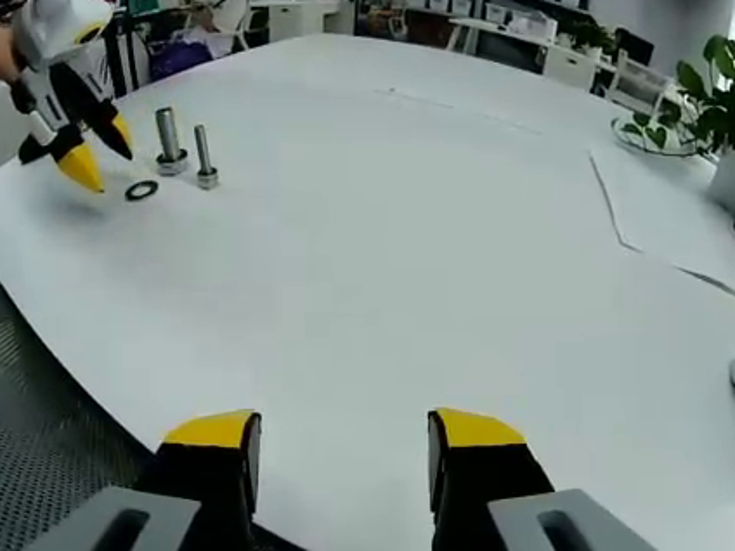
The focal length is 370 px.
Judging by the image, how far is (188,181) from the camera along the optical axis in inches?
12.52

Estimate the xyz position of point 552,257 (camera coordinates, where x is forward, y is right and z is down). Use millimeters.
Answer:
(280, 156, -13)

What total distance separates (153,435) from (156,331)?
0.070 meters

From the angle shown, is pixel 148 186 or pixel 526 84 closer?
pixel 148 186

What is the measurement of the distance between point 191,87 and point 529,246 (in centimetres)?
62.1

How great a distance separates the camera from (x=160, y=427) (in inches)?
6.08

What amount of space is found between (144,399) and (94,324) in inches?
2.89

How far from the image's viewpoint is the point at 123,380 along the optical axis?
6.63 inches

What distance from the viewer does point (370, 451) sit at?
163mm

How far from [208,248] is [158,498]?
22.0 centimetres

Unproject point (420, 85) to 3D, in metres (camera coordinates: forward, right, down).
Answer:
(0.602, 0.104, -0.344)

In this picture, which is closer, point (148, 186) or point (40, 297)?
point (40, 297)

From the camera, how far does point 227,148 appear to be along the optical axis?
0.371 metres

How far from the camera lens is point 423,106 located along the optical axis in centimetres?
51.5

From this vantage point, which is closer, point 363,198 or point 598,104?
point 363,198

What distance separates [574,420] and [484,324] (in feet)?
0.283

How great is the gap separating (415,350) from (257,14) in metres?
4.164

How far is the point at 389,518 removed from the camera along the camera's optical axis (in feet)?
0.456

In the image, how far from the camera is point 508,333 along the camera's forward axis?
0.222 meters

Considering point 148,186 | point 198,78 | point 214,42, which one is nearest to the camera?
point 148,186

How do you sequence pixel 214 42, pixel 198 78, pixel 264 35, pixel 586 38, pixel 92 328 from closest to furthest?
pixel 92 328 < pixel 198 78 < pixel 214 42 < pixel 586 38 < pixel 264 35

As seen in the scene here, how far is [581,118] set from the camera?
2.021ft

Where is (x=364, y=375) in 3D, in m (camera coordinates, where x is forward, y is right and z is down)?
(0.194, -0.001, 0.054)
